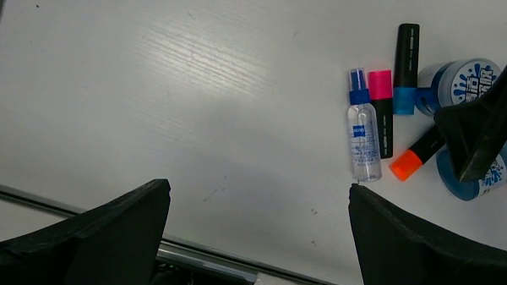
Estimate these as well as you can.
1. If I wanted my jaws lined up with the orange-capped marker @ (431, 142), how far would I slide sideways? Use a full sentence.
The side-to-side move that centers the gripper on the orange-capped marker @ (431, 142) is 7.9 inches to the right.
2. How far must the end effector move forward until its tips are level with the orange-capped marker @ (431, 142)? Use a full sentence.
Along the tool axis, the orange-capped marker @ (431, 142) sits beyond the tool tip by 7.3 inches.
